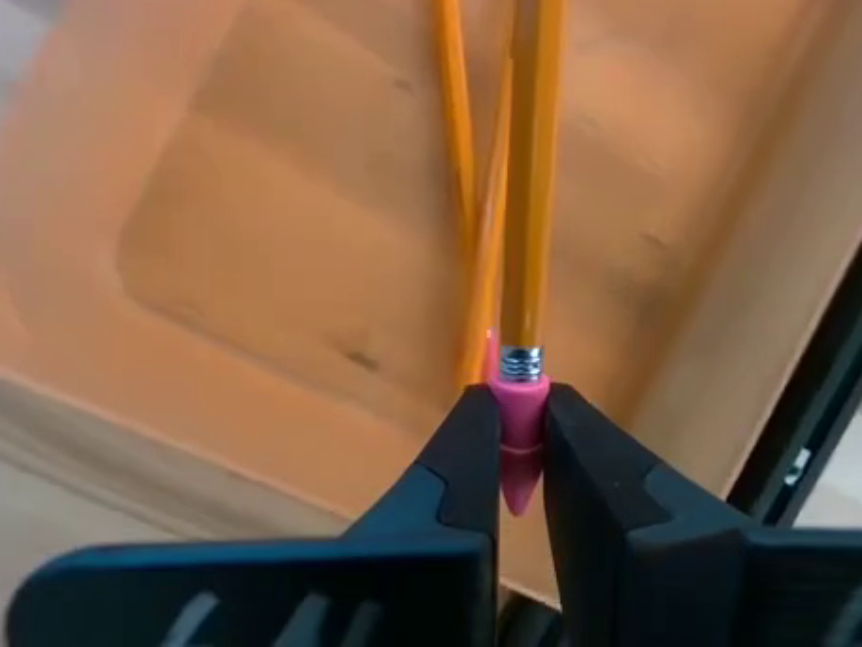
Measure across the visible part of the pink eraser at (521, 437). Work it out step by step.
True span: about 2.1 cm
Edge pixels: (519, 384), (524, 511)
Span in the image = sqrt((524 - 519)^2 + (511 - 384)^2) = 127 px
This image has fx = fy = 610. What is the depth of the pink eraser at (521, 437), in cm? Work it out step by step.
Distance = focal length * true span / span in the image = 610 * 2.1 / 127 = 10.1 cm
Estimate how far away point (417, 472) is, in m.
0.072
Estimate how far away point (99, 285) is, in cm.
18.8
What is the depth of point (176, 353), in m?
0.195
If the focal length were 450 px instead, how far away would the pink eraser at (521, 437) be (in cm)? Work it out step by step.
Distance = focal length * true span / span in the image = 450 * 2.1 / 127 = 7.4 cm
